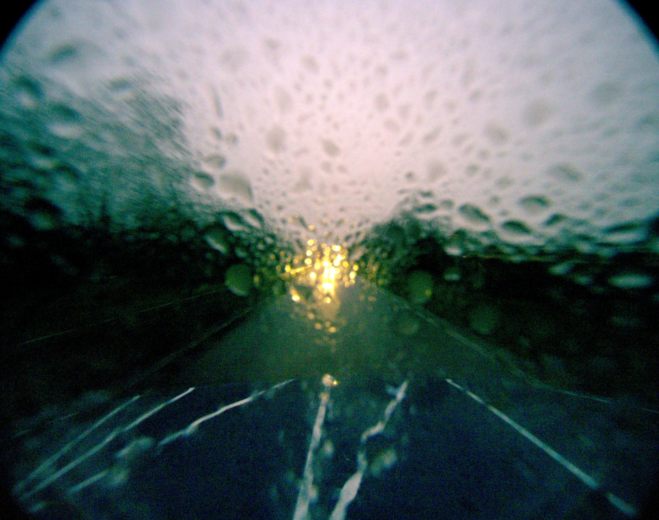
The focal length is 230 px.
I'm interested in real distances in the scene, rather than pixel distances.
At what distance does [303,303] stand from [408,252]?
1625cm

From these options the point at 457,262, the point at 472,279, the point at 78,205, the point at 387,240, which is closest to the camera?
the point at 472,279

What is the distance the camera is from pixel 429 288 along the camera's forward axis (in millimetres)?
11466

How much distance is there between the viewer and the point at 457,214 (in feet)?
49.4

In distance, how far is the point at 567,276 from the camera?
8595mm

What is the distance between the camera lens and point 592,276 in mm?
7875

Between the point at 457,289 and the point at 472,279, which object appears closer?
the point at 457,289

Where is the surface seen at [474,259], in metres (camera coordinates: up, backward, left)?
(0.23, -16.31, -10.16)

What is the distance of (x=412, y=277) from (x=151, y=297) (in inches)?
773

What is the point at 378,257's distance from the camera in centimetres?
4297

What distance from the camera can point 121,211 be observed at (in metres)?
15.1

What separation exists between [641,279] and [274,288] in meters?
14.0

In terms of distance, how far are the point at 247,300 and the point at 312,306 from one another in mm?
2928

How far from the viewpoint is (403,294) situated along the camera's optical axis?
1022cm

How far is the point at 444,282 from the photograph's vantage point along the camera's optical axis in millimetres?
14726

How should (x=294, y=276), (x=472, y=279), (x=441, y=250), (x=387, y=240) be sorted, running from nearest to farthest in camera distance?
(x=472, y=279) < (x=441, y=250) < (x=294, y=276) < (x=387, y=240)

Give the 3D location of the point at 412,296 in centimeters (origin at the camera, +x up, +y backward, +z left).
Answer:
(-138, -940, -332)

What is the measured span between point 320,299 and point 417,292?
444 centimetres

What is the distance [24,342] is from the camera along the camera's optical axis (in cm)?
401

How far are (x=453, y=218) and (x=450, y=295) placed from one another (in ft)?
23.2

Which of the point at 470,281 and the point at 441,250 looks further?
the point at 441,250

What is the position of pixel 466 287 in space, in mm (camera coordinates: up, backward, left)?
(-1344, -12360, -7246)

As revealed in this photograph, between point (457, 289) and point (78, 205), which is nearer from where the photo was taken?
point (457, 289)
